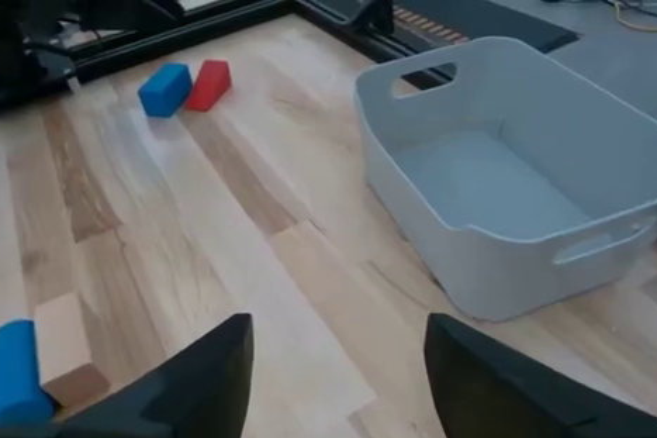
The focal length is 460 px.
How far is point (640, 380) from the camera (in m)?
0.24
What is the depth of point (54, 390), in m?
0.26
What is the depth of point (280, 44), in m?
0.57
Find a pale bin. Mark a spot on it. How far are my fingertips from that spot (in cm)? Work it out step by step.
Where the fingertips would meet: at (343, 334), depth ≈ 10.9 cm
Pale bin: at (532, 169), depth ≈ 36.2 cm
Forward = object depth - fingertip depth = 36.2 - 10.9 = 25.3 cm
Right of the fingertips ≈ 17.5 cm
Down from the fingertips ≈ -8.8 cm
Distance = √(forward² + right² + down²) = √(25.3² + 17.5² + (-8.8)²) = 32.0 cm
